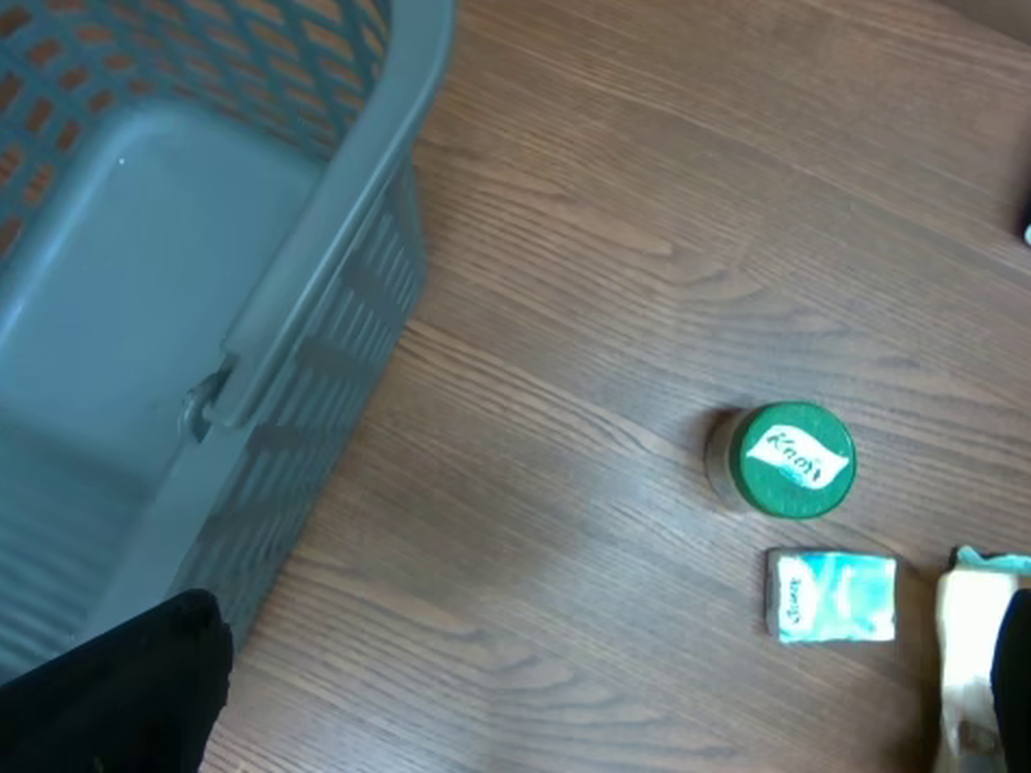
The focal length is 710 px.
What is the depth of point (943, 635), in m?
0.44
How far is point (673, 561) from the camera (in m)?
0.46
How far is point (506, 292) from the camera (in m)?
0.48
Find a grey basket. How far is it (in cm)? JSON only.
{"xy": [150, 239], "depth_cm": 44.5}
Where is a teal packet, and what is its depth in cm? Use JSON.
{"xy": [830, 589], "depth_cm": 43.5}
